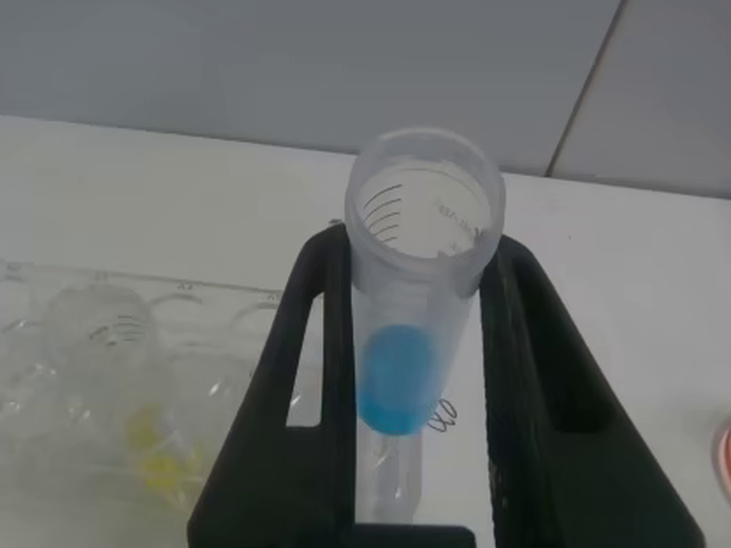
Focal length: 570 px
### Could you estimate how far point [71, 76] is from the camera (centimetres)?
Point [71, 76] appears at a camera distance of 38.0 cm.

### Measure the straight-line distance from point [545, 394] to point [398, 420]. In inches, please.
As the crow flies, point [545, 394] to point [398, 420] is 3.0 in.

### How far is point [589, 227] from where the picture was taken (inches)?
Point [589, 227] sits 15.1 in from the camera.

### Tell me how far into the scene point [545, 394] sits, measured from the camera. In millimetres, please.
From the viewpoint of this photo, point [545, 394] is 87 mm away.

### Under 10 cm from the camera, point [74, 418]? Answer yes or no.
No.

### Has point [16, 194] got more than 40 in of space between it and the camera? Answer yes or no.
No.

